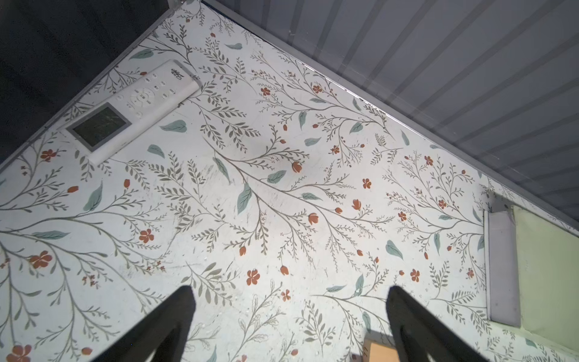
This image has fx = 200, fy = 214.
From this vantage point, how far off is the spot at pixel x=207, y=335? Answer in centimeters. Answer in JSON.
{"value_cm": 21.5}
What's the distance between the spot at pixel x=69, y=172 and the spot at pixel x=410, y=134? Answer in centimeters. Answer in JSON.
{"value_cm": 50.4}
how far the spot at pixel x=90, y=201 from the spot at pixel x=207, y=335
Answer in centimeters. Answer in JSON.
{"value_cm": 18.8}
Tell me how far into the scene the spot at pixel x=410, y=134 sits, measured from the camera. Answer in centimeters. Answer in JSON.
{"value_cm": 38.0}
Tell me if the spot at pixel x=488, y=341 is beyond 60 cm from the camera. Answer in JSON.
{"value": false}
